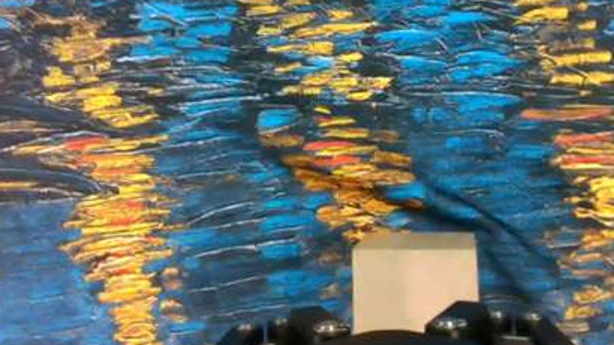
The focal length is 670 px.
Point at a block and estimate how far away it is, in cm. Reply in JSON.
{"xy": [414, 267], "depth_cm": 32.2}
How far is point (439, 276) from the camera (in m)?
0.321
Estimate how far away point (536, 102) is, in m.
0.375
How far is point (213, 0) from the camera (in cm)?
39.3
